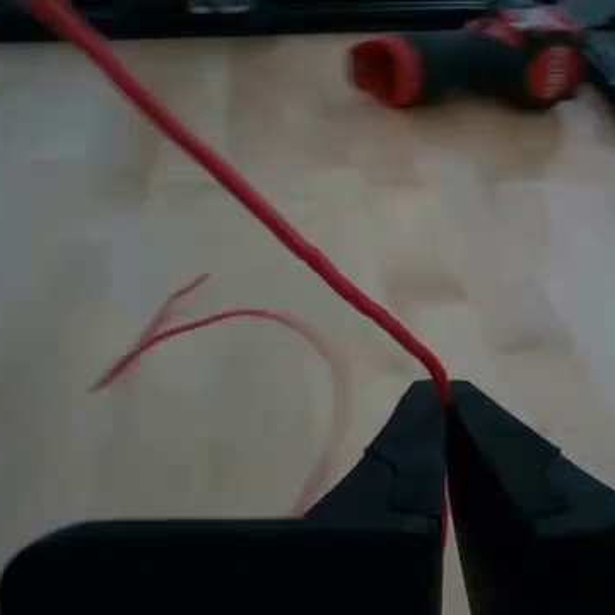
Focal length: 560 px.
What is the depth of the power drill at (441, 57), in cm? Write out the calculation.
Physical size ≈ 17.0 cm
Opposite edges: (349, 57), (581, 57)
Apparent size = 581 − 349 = 232 px
Distance = focal length × physical size / apparent size = 560 × 17.0 / 232 = 41.0 cm
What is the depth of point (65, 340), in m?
0.260
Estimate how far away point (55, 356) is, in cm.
25.3
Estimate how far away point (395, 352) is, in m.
0.264
